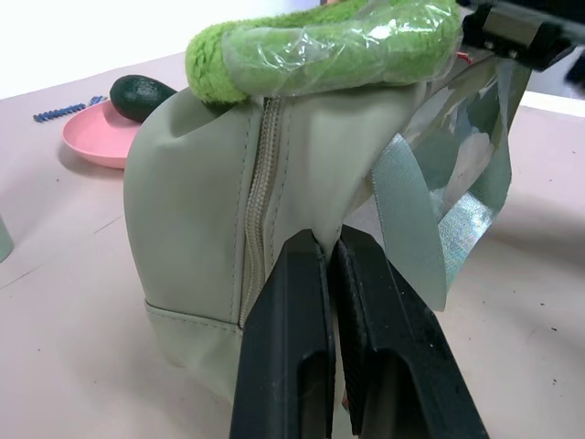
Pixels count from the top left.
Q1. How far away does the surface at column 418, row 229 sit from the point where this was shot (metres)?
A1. 0.124

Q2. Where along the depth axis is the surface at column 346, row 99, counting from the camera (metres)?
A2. 0.095

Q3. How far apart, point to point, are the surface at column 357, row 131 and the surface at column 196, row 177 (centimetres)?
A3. 5.2

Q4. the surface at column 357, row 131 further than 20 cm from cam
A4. no

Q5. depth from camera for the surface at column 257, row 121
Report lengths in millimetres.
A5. 102

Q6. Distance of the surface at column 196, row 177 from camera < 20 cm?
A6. yes

